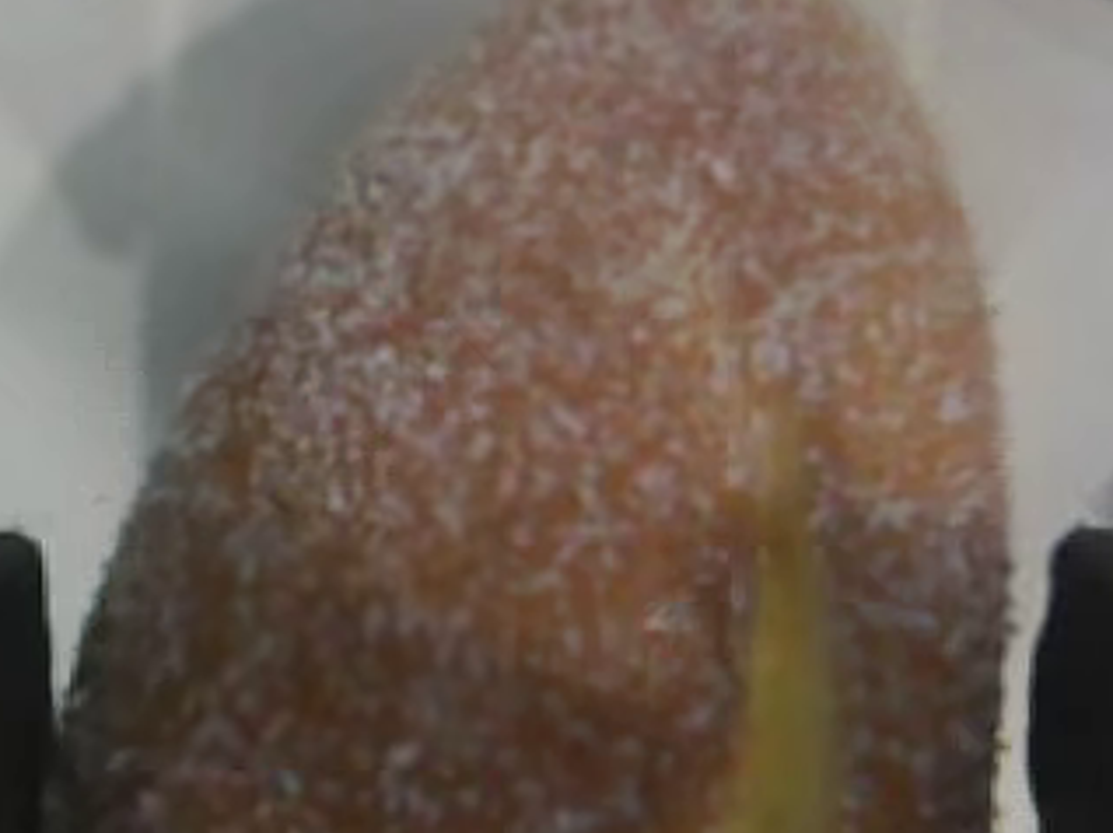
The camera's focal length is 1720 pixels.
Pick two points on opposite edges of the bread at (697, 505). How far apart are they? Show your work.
True size ≈ 5.5 cm
Edge pixels: (134, 505), (1006, 505)
Apparent size = 1006 - 134 = 872 px
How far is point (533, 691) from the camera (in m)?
0.097
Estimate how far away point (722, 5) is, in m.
0.113
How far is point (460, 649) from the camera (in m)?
0.097
